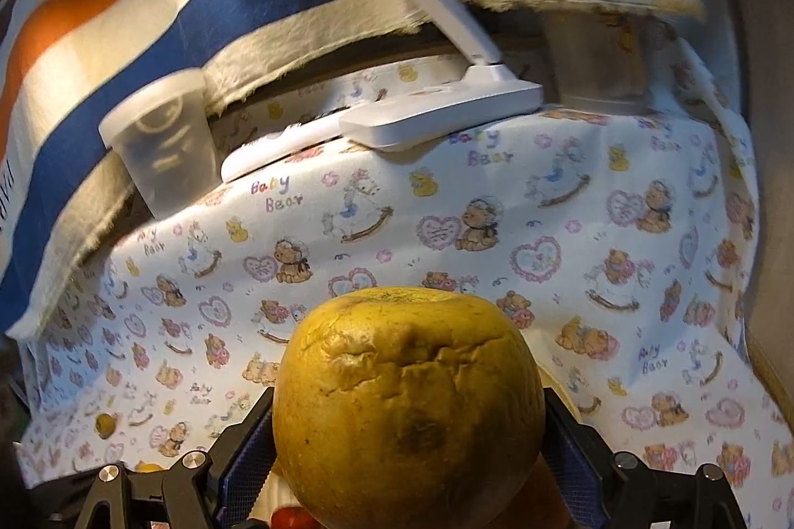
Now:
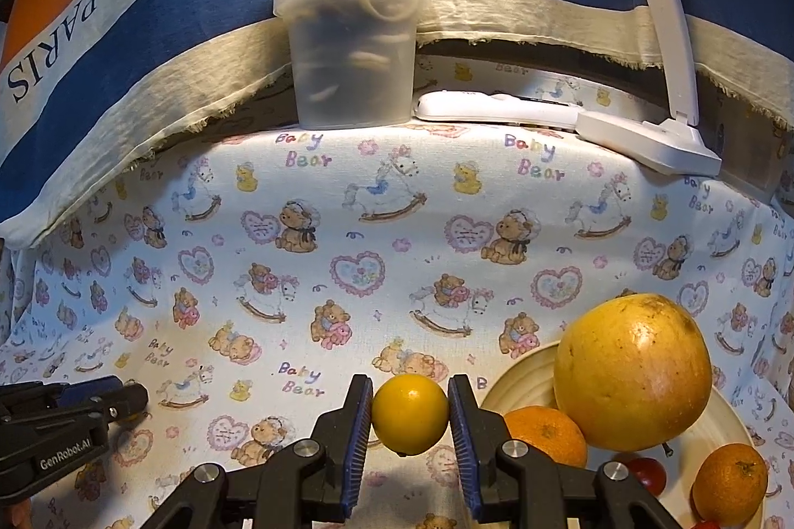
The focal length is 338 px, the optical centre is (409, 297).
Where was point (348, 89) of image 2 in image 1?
[162, 189]
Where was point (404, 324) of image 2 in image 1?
[257, 341]
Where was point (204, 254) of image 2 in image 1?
[136, 318]
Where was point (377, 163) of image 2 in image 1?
[185, 239]
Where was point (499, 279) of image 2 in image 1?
[302, 294]
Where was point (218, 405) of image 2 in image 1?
[157, 419]
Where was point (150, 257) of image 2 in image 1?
[111, 326]
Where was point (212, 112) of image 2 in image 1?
[100, 232]
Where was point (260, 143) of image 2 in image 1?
[131, 242]
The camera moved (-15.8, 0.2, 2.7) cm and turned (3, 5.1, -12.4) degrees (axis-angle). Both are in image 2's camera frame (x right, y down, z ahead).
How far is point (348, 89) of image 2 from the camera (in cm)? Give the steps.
In image 1: (162, 189)
Lens distortion: too large to triangulate
Depth ≈ 16.7 cm
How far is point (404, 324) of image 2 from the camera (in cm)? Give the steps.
In image 1: (257, 341)
Lens distortion: too large to triangulate
Depth ≈ 22.8 cm
